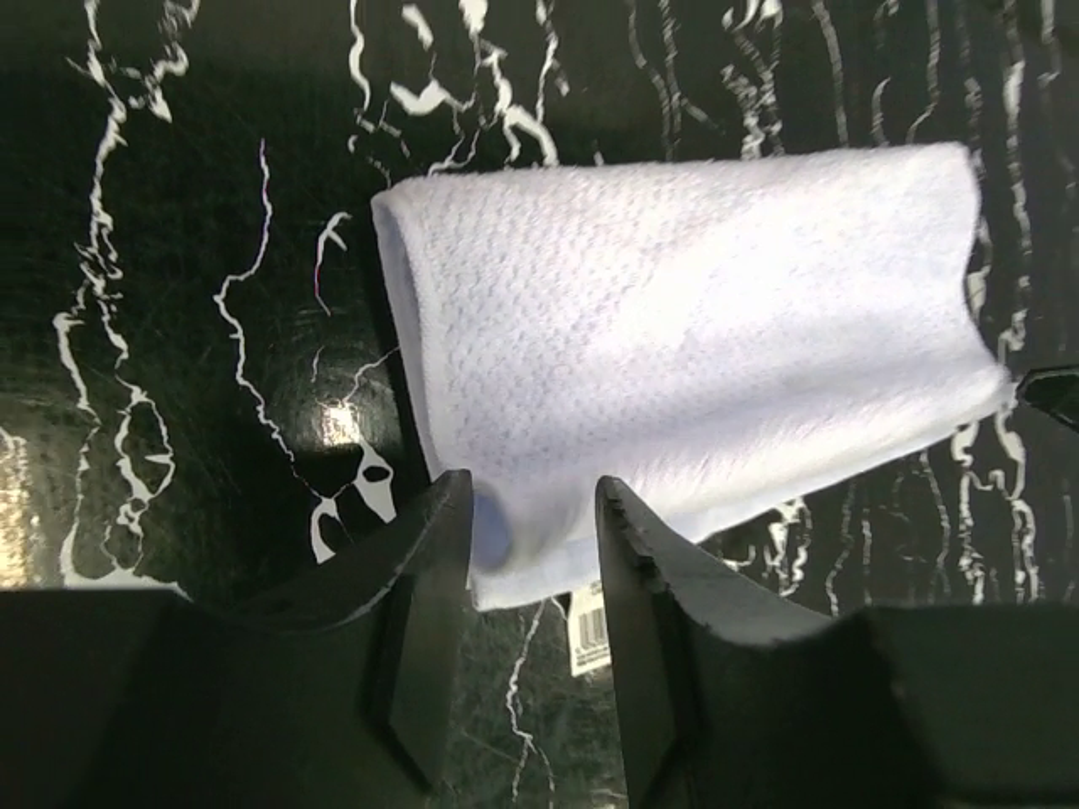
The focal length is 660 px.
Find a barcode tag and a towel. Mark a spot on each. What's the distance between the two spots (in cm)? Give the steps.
Barcode tag: pixel (590, 649), depth: about 21.7 cm
Towel: pixel (729, 337), depth: about 21.4 cm
Offset in the image plane: about 11.2 cm
Depth offset = 21.7 - 21.4 = 0.3 cm
Total distance = sqrt(offset in the image plane^2 + depth offset^2) = sqrt(11.2^2 + 0.3^2) = 11.2 cm
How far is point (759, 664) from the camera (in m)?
0.045
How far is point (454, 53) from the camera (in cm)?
19.0
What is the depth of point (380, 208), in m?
0.167
